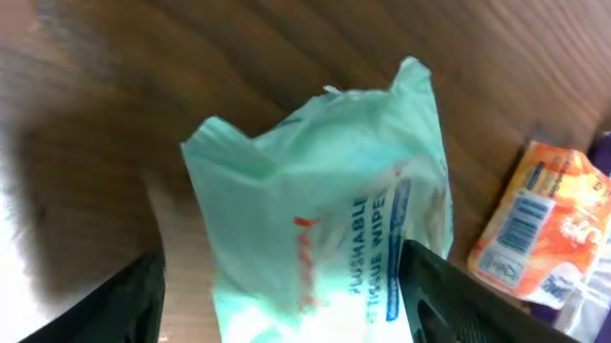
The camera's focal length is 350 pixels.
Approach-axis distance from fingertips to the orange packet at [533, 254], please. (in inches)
Around 2.1in
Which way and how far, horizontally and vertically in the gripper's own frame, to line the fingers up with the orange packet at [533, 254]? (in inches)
Right 4.8in; down 1.5in
